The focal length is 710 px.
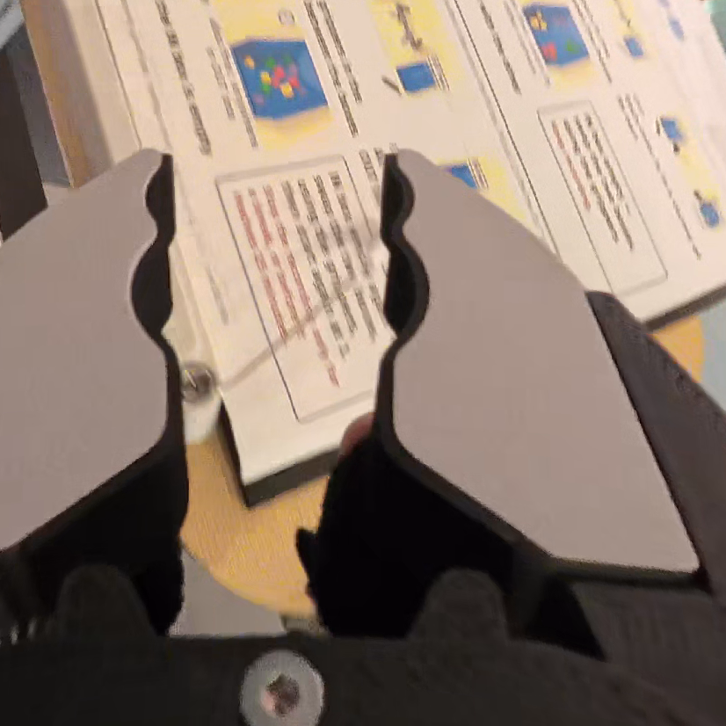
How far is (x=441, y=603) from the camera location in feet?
0.215

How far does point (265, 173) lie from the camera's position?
0.234 m

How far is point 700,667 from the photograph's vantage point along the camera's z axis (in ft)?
0.215

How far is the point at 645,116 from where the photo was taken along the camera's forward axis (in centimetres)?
33.2

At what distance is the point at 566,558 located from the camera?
7.0 centimetres

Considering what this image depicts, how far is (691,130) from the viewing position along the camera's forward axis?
0.358 metres

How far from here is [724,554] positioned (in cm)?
7.2
